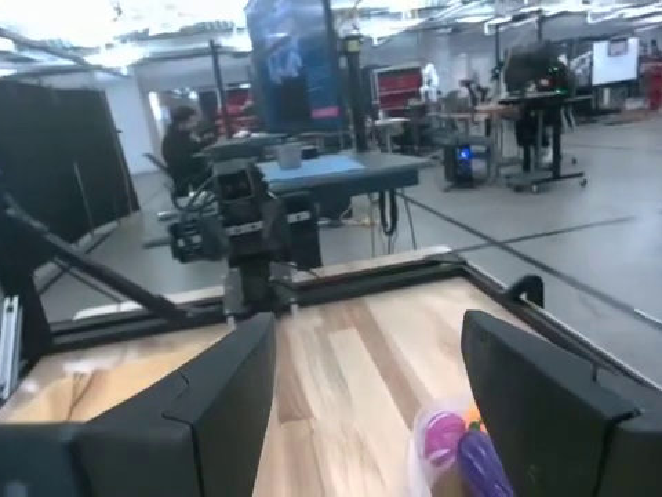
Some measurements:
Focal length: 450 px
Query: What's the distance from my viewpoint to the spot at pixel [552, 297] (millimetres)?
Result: Around 2589 mm.
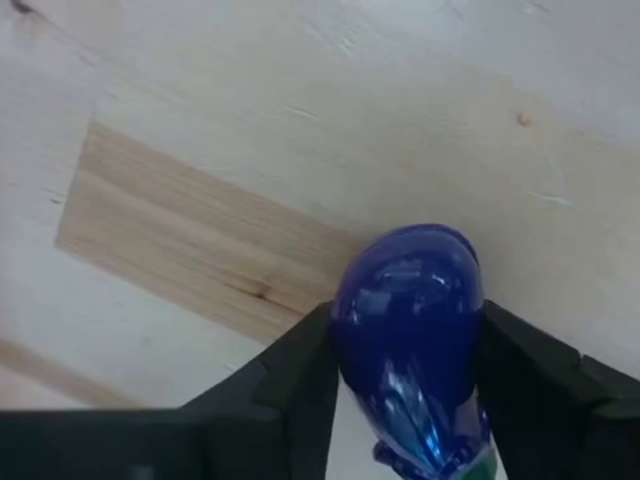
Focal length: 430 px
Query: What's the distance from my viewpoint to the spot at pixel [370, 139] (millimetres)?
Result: Around 108 mm.
